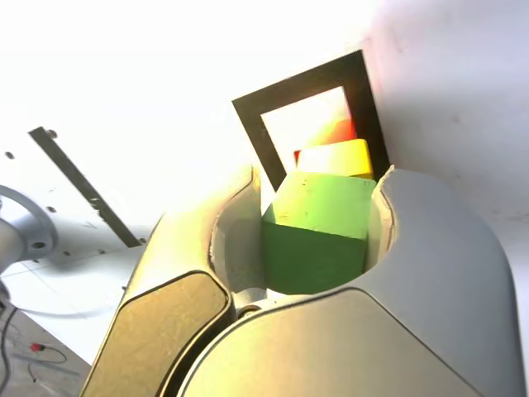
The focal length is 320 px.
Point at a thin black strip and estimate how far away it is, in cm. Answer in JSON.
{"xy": [39, 134], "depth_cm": 29.1}
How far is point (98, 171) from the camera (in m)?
0.304
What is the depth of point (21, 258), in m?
0.365
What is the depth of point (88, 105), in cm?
26.4
